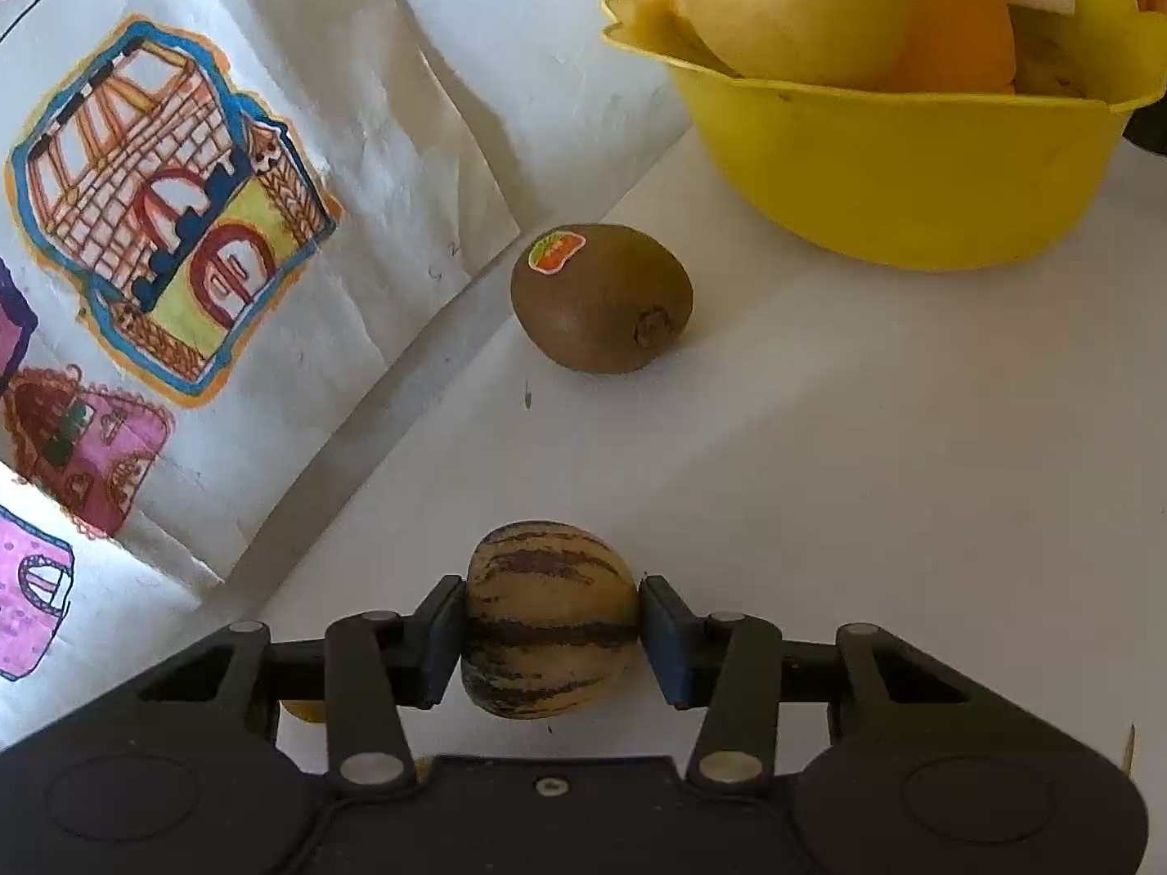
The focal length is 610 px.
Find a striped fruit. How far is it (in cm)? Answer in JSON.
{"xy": [552, 599], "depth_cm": 12.4}
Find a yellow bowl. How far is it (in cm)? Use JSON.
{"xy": [893, 178], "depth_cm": 13.6}
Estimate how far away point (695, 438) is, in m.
0.194
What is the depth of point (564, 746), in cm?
16.0
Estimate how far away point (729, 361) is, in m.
0.202
